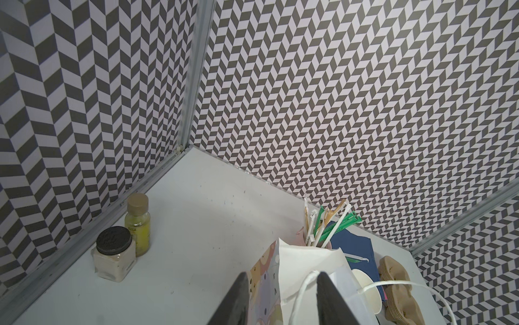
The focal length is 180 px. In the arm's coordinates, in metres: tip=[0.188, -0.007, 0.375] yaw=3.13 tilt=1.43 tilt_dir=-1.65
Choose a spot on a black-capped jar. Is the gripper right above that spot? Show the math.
Black-capped jar: pixel (113, 257)
Where the gripper would land: below the image
Offset right in the image ≈ -0.154 m
Offset up in the image ≈ 0.117 m
Image right, in the arm's axes = (cos(yaw), sin(yaw)) = (cos(3.13), sin(3.13)) = (-1.000, 0.012)
Image up, in the arm's axes = (-sin(yaw), cos(yaw)) = (-0.012, -1.000)
Move = offset right × image right + offset up × image up = -0.154 × (-1.000, 0.012) + 0.117 × (-0.012, -1.000) = (0.153, -0.119) m
New position = tip + move = (0.188, -0.007) + (0.153, -0.119) = (0.341, -0.126) m
Length of the move = √(0.153² + (-0.119)²) = 0.194 m
Lined up (within 0.02 m)? 0.194 ≥ 0.02, so no
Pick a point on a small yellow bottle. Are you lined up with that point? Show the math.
Small yellow bottle: pixel (137, 222)
Where the gripper would land: below the image
Offset right in the image ≈ -0.148 m
Offset up in the image ≈ 0.167 m
Image right, in the arm's axes = (cos(yaw), sin(yaw)) = (cos(3.13), sin(3.13)) = (-1.000, 0.012)
Image up, in the arm's axes = (-sin(yaw), cos(yaw)) = (-0.012, -1.000)
Move = offset right × image right + offset up × image up = -0.148 × (-1.000, 0.012) + 0.167 × (-0.012, -1.000) = (0.146, -0.169) m
New position = tip + move = (0.188, -0.007) + (0.146, -0.169) = (0.334, -0.176) m
Length of the move = √(0.146² + (-0.169)²) = 0.223 m
Lined up (within 0.02 m)? 0.223 ≥ 0.02, so no
